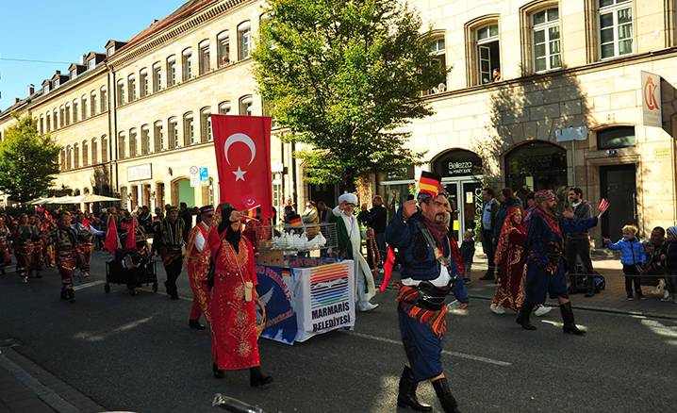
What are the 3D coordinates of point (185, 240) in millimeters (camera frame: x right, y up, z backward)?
(-3245, -729, -12484)

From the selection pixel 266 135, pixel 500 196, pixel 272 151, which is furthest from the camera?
pixel 272 151

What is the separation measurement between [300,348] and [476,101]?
44.9 ft

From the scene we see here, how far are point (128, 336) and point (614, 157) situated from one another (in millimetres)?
12907

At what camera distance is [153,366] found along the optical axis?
21.7ft

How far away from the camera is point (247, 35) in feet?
95.8

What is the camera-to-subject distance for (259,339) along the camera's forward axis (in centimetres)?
781

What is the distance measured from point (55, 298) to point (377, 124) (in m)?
8.83

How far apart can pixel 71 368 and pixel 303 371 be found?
2.72m

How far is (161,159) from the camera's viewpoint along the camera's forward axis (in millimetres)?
36438

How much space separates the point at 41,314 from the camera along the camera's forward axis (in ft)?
33.6

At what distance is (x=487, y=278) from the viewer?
12.7 meters

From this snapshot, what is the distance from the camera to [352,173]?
1677cm

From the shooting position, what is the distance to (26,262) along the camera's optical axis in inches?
619

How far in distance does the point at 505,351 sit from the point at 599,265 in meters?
8.40

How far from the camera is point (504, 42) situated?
59.8 ft

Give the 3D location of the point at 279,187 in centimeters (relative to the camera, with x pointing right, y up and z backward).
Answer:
(-276, 90, -2758)

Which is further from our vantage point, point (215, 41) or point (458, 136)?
point (215, 41)

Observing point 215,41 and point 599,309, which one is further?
point 215,41

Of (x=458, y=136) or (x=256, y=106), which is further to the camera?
(x=256, y=106)

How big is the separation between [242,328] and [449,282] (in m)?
2.15

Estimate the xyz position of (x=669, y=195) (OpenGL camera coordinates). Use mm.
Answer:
(8186, 268, -14562)

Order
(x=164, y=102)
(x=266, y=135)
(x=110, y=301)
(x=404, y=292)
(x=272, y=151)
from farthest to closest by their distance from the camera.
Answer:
(x=164, y=102), (x=272, y=151), (x=110, y=301), (x=266, y=135), (x=404, y=292)
